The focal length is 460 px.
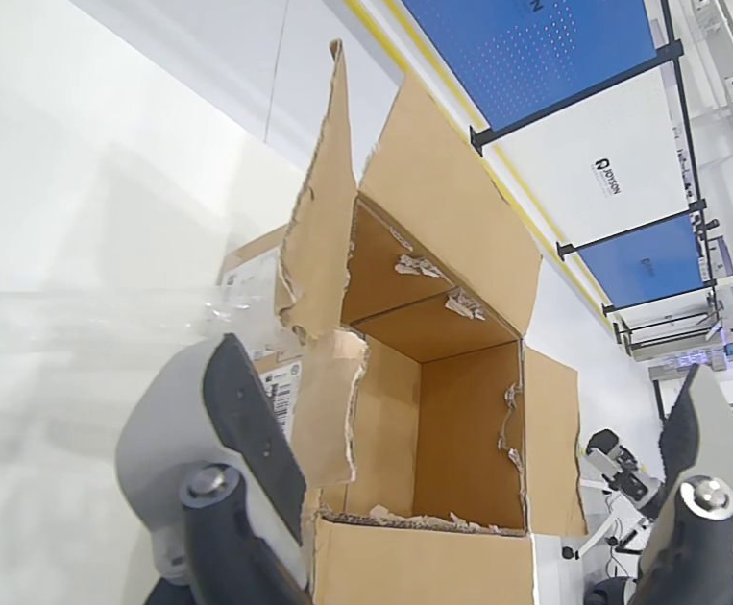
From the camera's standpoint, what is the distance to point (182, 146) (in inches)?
18.18

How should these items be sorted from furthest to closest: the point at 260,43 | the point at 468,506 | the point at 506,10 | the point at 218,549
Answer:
1. the point at 506,10
2. the point at 260,43
3. the point at 468,506
4. the point at 218,549

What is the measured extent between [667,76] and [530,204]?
3.816ft

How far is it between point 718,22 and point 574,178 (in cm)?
379.3

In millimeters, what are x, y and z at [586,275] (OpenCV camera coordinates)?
(1951, -264, 3861)

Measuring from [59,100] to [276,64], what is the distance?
1362 mm

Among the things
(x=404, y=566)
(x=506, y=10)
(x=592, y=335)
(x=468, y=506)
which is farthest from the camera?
(x=592, y=335)

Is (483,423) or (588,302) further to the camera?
(588,302)

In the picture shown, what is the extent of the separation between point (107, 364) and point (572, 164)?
2996 millimetres

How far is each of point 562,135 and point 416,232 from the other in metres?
2.658

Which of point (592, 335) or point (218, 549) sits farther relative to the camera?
point (592, 335)

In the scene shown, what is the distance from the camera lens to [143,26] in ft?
4.141

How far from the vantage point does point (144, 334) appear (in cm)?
38.6

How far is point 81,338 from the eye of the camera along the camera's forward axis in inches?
13.93

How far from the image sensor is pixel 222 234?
0.466 metres

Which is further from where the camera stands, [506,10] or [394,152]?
[506,10]

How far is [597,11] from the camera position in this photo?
6.497 feet

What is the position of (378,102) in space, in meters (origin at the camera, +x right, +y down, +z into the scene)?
(0.059, -0.855, 2.068)

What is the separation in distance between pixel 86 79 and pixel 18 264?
0.544 ft

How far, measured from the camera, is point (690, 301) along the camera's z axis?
407.9cm

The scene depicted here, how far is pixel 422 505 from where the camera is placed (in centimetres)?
52.5

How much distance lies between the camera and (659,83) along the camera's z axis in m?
2.214

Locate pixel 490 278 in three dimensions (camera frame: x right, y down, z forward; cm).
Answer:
(13.3, -2.8, 48.7)
